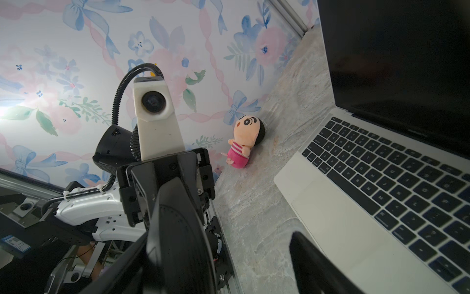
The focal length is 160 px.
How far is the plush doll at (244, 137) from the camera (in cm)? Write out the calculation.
True span ~ 17.1 cm
Endpoints: (231, 165), (255, 117)
Apparent span = sqrt((255 - 231)**2 + (165 - 117)**2) = 54 px
Depth = focal length * true span / apparent span = 160 * 17.1 / 54 = 50.7 cm
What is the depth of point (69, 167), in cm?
65.8
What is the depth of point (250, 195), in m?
0.502
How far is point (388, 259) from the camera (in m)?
0.212
